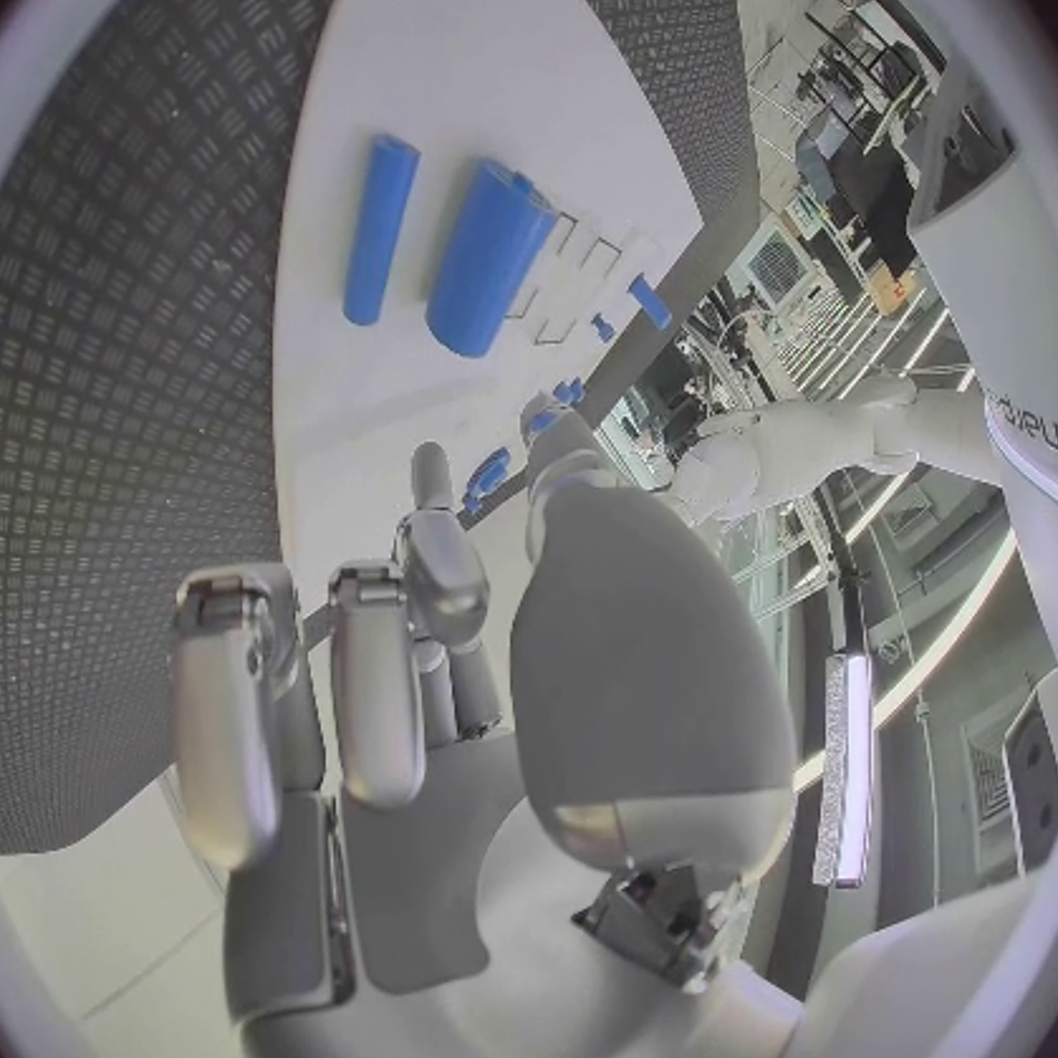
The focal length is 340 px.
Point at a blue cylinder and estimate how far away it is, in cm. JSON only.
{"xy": [501, 225], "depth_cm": 10.0}
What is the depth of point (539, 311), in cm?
18.5
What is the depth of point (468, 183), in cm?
10.2
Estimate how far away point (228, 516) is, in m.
0.14
